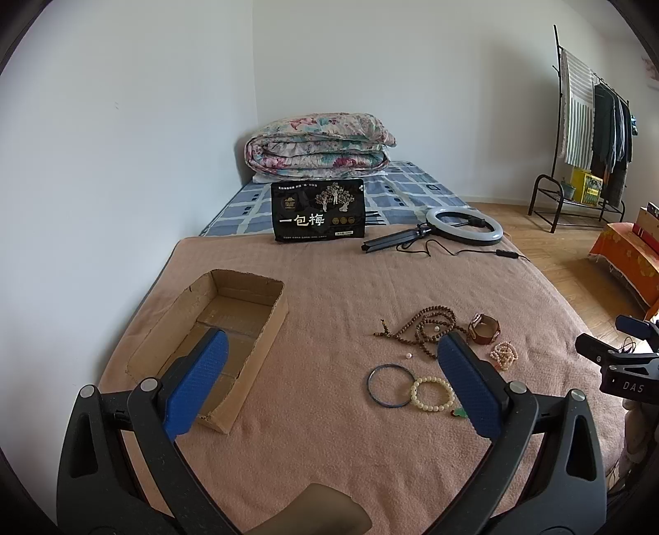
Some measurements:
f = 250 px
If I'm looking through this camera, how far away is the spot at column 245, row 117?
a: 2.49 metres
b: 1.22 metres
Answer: b
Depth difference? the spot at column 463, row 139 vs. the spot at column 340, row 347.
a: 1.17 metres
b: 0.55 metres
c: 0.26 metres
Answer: a
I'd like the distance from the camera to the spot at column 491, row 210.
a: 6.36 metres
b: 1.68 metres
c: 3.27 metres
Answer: b
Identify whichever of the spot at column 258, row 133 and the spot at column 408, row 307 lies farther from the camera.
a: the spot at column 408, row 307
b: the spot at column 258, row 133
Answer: b
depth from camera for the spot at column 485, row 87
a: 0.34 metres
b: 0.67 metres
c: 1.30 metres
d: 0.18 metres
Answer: c
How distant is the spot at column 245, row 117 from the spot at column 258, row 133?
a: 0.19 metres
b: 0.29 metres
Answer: b
